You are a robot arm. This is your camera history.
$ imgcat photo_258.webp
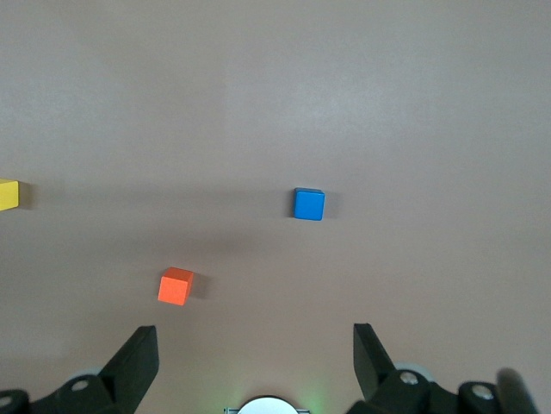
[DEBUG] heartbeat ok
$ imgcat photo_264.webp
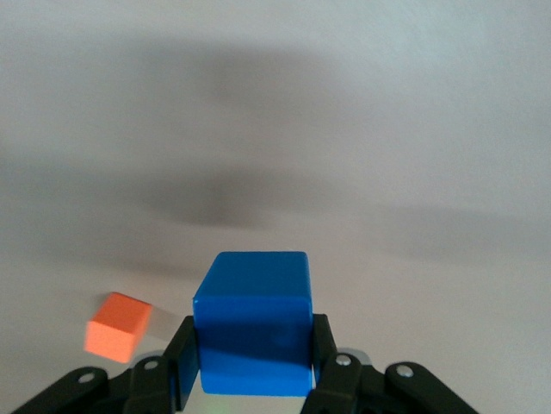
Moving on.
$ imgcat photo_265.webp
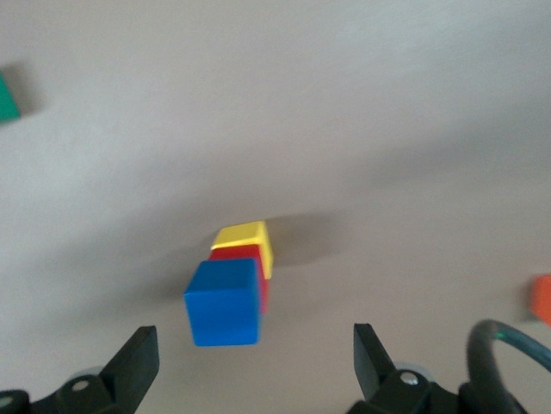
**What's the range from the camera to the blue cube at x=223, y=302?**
about 24.8 cm

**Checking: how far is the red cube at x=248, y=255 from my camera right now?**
about 30.9 cm

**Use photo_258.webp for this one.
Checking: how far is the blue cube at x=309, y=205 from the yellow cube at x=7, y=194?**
about 54.6 cm

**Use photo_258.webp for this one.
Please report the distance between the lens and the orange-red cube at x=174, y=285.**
about 62.0 cm

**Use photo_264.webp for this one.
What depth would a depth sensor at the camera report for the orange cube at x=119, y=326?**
about 36.7 cm

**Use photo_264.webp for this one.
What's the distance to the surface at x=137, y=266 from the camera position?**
about 37.9 cm

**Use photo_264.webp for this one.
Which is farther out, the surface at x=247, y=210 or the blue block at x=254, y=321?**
the surface at x=247, y=210

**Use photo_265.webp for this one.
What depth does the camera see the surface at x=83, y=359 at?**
about 45.7 cm

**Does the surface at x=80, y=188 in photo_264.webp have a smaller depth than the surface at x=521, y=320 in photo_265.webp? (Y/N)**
Y

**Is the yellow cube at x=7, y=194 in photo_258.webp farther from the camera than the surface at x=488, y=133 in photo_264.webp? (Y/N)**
Y

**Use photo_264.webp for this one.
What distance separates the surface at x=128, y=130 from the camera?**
about 30.8 cm

